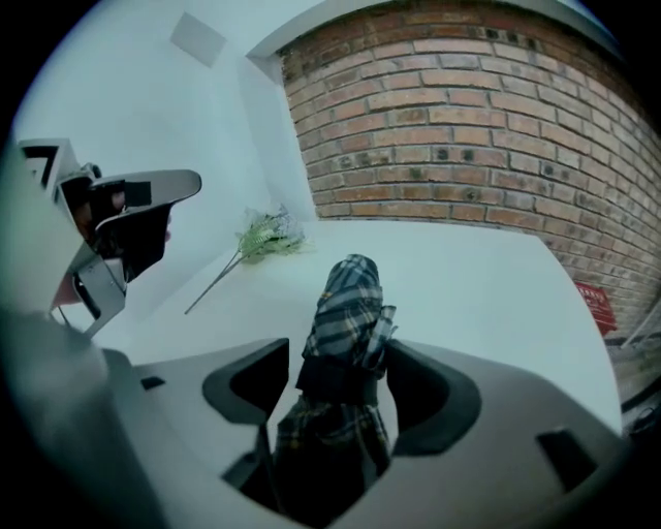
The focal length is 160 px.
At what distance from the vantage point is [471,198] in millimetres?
385

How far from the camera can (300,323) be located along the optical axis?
0.181 m

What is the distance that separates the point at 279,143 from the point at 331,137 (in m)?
0.195

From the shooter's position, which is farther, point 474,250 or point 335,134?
point 335,134

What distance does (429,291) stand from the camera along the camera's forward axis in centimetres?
17.8

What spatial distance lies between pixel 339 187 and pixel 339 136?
0.189 m

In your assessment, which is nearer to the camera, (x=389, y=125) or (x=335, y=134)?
(x=389, y=125)

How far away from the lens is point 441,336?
131 millimetres

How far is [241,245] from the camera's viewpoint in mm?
299

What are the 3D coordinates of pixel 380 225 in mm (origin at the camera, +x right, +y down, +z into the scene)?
(109, -89, 352)

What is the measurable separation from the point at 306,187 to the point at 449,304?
2.169ft

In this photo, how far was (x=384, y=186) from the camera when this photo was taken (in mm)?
503

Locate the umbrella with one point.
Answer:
[346,309]

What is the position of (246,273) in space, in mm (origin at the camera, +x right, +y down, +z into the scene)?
(-184, 20, 302)

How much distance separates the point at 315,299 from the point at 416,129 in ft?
1.800

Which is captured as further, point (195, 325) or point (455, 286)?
point (195, 325)

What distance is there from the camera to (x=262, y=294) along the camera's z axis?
236mm

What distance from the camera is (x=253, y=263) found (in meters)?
0.327
